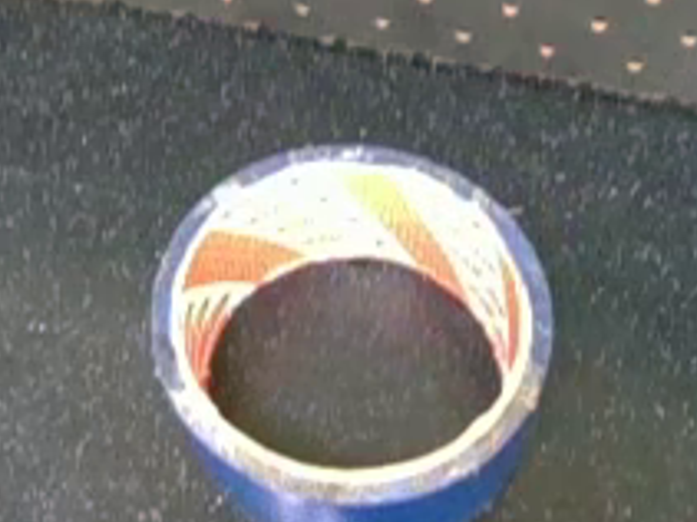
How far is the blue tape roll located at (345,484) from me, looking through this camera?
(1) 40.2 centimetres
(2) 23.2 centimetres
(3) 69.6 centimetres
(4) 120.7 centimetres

2

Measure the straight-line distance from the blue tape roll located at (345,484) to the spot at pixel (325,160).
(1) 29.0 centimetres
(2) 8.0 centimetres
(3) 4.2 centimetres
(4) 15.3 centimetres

2

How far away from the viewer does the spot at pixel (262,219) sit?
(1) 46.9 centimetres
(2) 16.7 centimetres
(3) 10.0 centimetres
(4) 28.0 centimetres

4

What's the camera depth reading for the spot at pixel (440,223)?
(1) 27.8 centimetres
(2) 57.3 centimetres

1

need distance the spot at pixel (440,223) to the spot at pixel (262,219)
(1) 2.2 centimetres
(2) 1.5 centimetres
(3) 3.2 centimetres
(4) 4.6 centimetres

4

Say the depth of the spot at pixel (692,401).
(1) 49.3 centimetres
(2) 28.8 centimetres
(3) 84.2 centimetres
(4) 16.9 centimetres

2

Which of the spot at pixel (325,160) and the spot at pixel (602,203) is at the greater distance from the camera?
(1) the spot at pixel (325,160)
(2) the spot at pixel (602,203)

2

